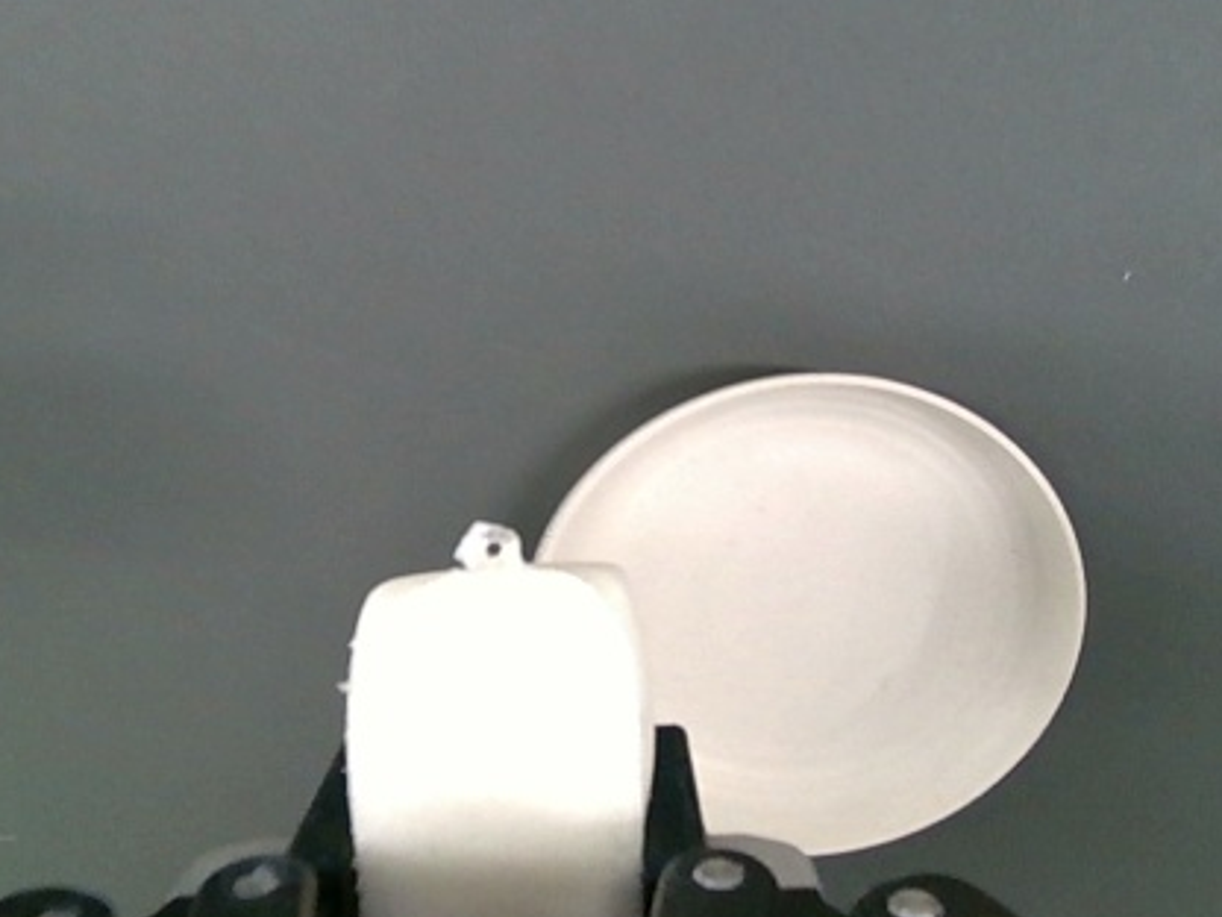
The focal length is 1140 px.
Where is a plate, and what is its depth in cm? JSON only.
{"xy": [859, 603], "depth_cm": 42.7}
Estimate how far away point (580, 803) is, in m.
0.14
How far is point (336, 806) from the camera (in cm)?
13.9
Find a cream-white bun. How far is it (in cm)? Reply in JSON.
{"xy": [497, 765], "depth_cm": 14.0}
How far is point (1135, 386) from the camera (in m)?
0.40
